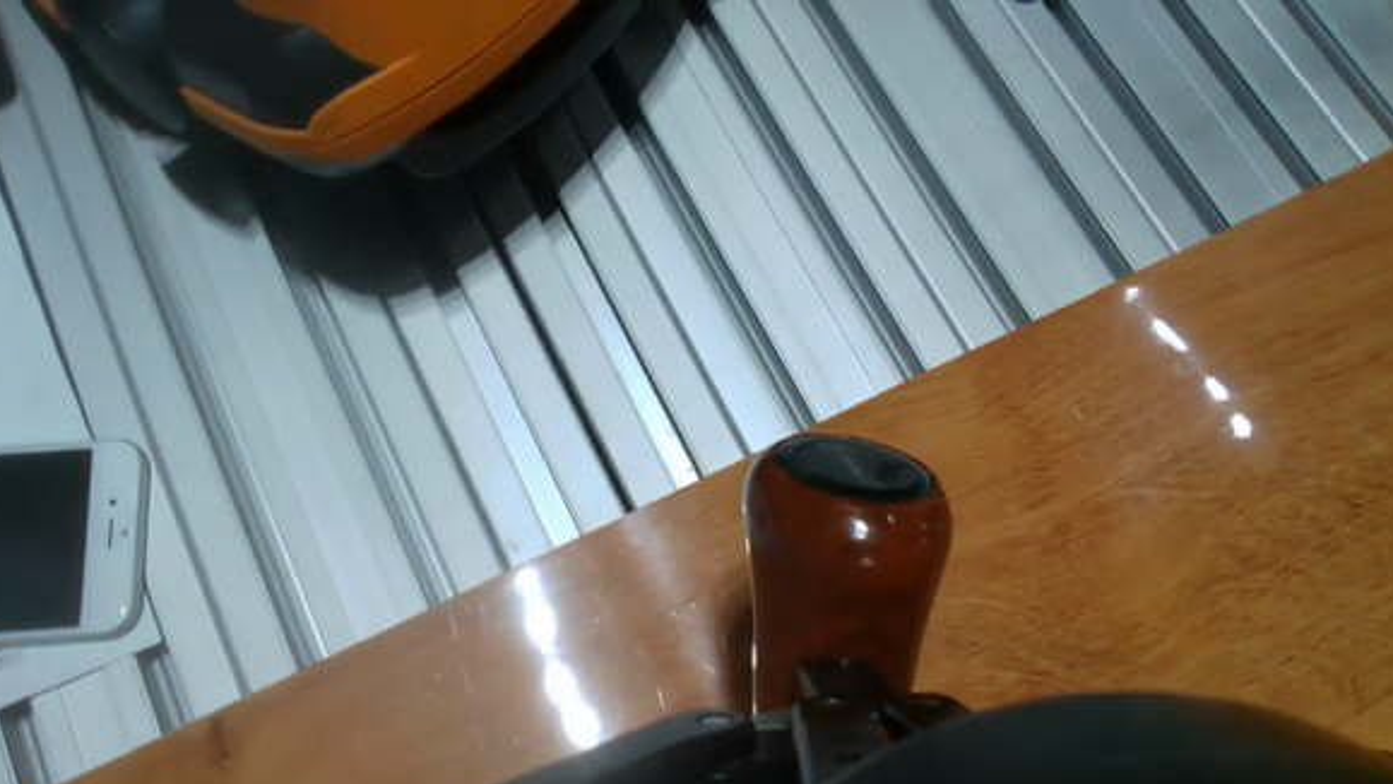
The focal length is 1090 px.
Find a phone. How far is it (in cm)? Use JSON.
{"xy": [3, 527], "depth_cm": 35.7}
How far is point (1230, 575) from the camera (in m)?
0.37
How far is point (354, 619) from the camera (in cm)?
35.8
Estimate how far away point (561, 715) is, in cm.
34.8
